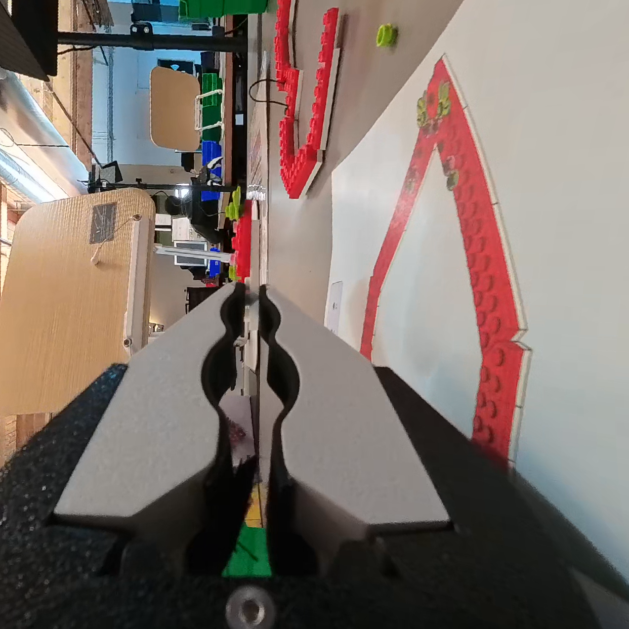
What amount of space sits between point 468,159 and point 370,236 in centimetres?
6.3

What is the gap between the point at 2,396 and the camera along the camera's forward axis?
482 mm

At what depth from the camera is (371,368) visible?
9.8 cm

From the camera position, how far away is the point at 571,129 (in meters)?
0.09

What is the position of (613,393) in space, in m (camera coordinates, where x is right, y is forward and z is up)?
(0.047, 0.075, -0.013)

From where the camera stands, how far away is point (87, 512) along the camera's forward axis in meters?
0.06

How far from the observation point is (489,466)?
0.08 meters

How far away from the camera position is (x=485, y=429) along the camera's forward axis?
0.336ft

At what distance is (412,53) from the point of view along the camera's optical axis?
5.84 inches

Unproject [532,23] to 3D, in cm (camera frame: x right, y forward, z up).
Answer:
(4.3, 9.6, 6.0)

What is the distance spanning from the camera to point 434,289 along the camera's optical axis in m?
0.13

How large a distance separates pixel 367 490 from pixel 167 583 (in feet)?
0.11

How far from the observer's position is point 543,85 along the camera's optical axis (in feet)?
0.30

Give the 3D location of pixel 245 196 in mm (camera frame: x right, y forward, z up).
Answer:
(-339, 1860, 534)
